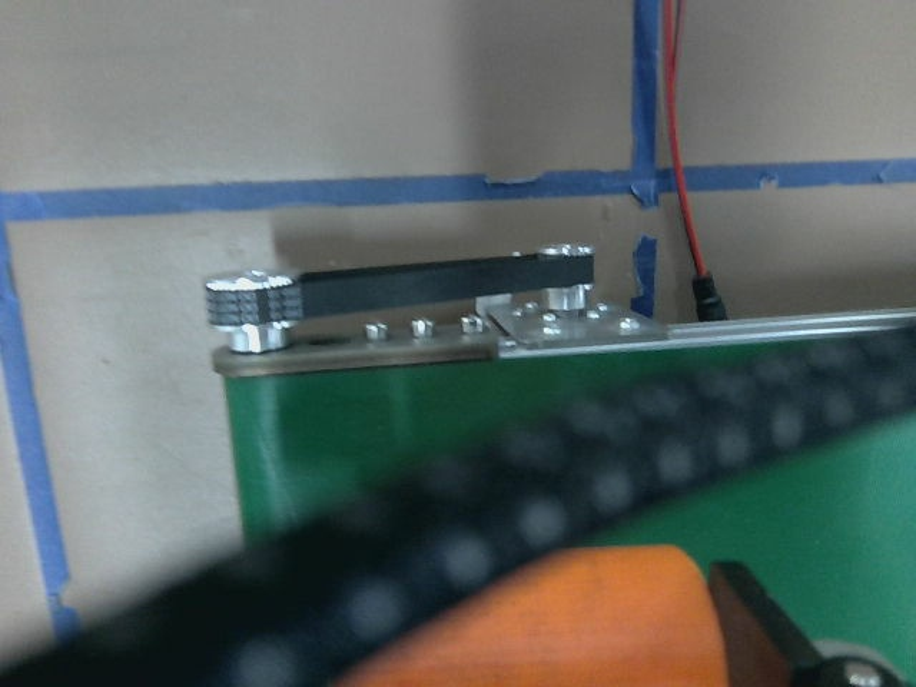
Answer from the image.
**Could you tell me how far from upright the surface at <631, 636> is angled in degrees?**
50 degrees

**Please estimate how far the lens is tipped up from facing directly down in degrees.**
15 degrees

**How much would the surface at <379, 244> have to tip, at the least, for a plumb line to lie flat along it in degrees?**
90 degrees

